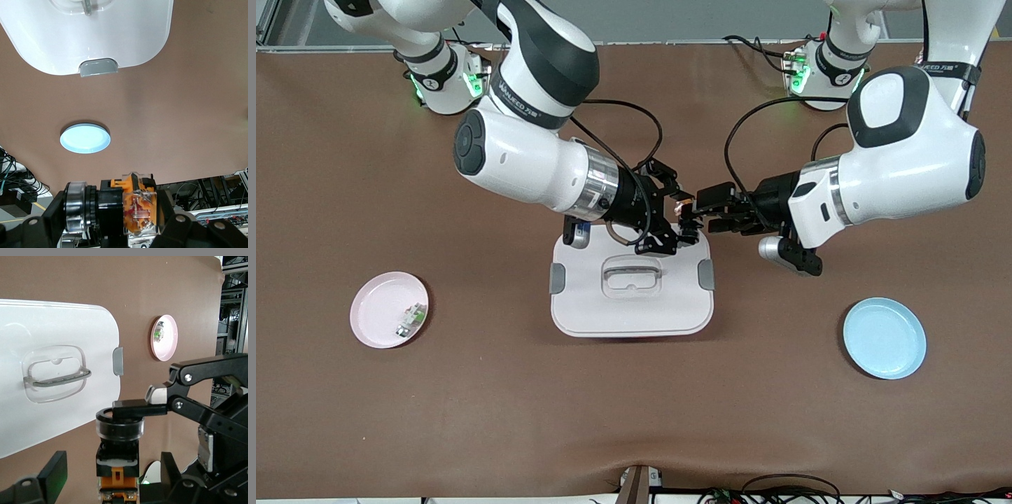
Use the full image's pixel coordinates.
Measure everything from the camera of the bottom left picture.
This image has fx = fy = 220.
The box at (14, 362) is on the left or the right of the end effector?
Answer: Left.
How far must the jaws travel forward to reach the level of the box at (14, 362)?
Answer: Approximately 6.8 inches.
